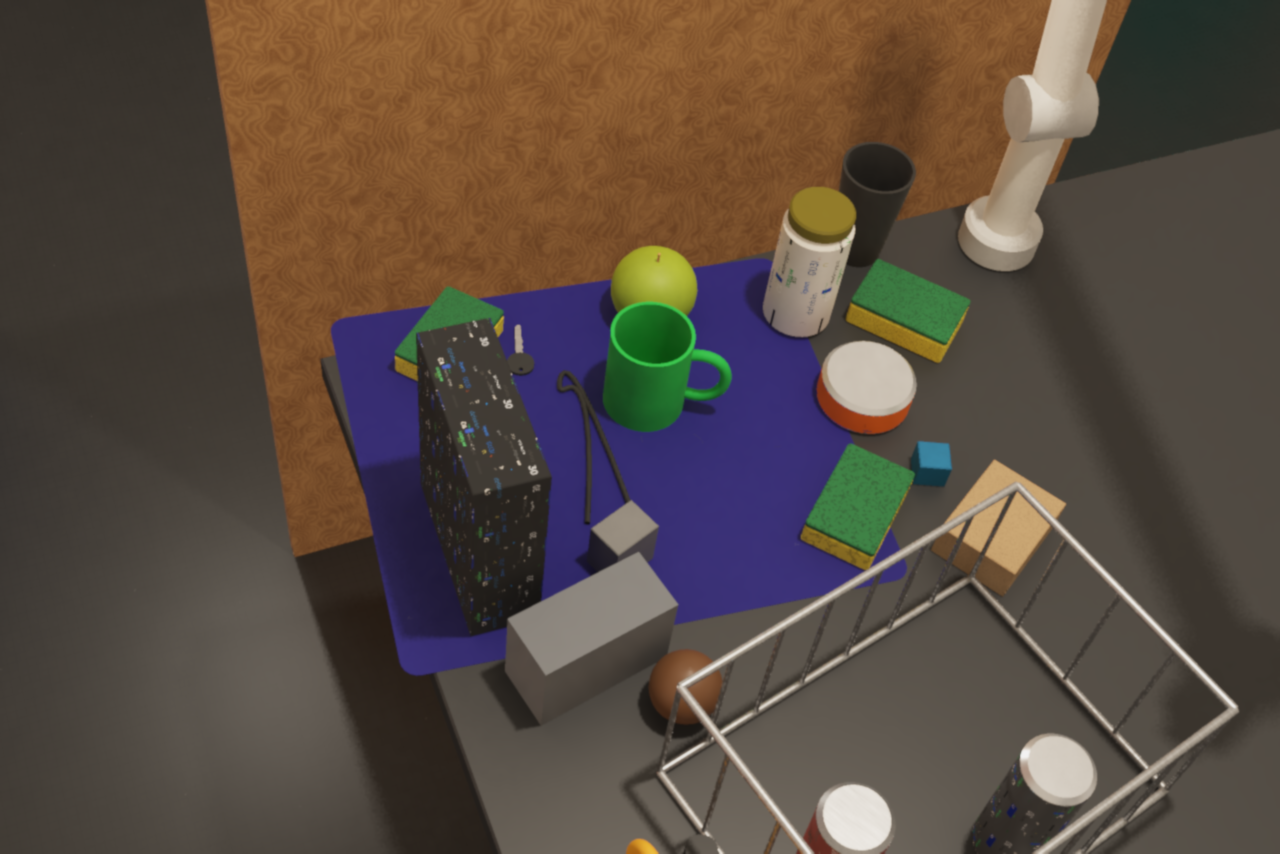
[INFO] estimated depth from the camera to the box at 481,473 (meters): 1.08
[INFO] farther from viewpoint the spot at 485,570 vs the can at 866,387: can at 866,387
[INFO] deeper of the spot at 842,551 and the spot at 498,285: spot at 498,285
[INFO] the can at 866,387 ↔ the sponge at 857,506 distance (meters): 0.12
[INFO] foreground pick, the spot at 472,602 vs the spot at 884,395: spot at 472,602
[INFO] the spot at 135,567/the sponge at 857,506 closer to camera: sponge at 857,506
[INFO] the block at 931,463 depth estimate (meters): 1.34
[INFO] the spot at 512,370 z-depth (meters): 1.39
